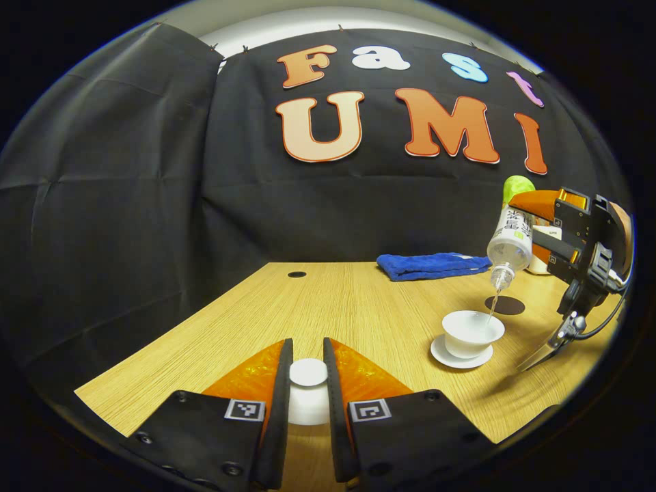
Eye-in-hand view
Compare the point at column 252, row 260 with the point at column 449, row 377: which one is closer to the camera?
point at column 449, row 377
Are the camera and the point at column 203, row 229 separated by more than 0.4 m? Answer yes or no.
Yes.
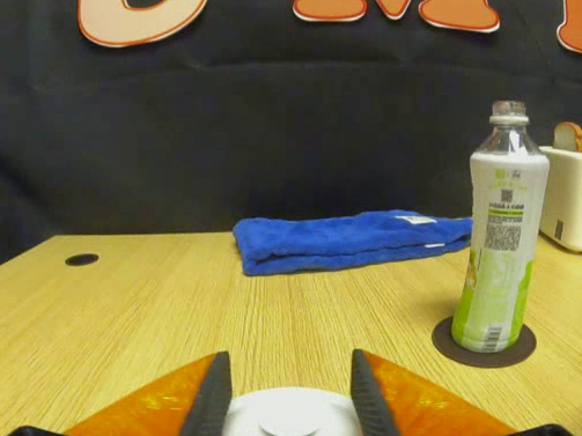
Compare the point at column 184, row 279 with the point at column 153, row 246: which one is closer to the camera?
point at column 184, row 279
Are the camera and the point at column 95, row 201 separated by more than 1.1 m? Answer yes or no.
No.
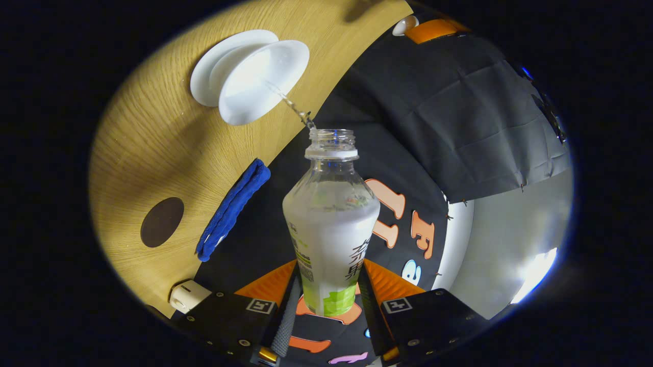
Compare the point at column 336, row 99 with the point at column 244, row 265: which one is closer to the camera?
point at column 244, row 265
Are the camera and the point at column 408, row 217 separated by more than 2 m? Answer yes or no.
No.
